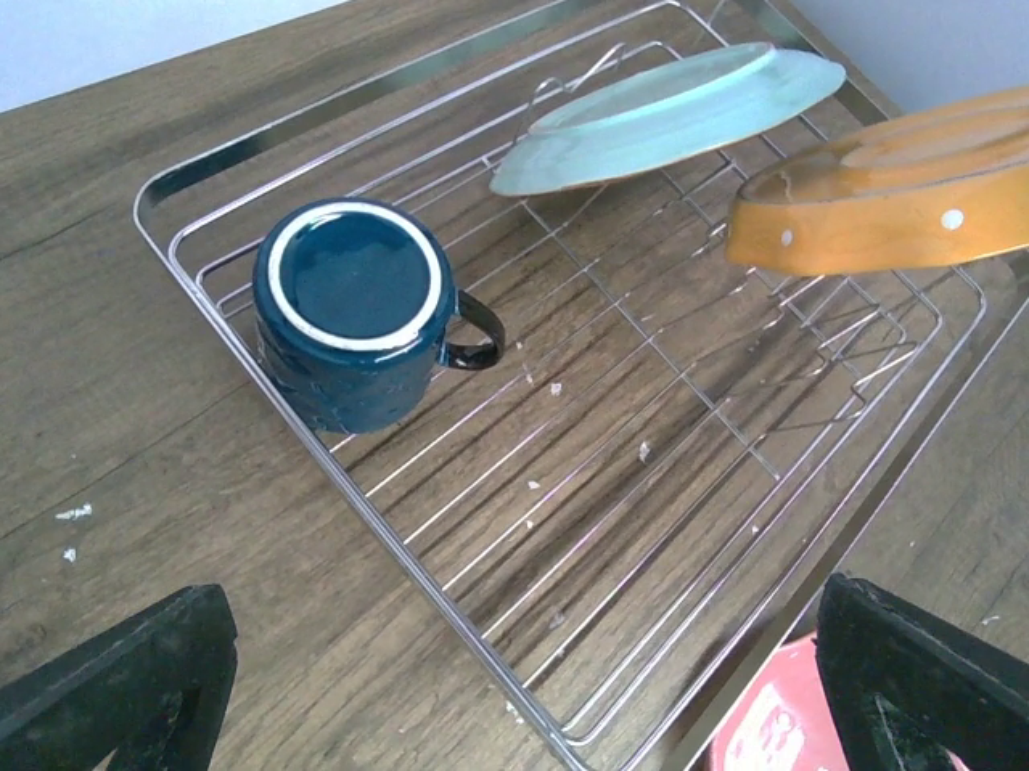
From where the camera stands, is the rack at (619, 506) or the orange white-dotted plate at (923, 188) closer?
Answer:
orange white-dotted plate
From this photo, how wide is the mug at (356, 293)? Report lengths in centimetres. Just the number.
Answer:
9.4
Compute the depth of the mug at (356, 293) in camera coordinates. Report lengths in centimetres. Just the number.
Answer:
25.9
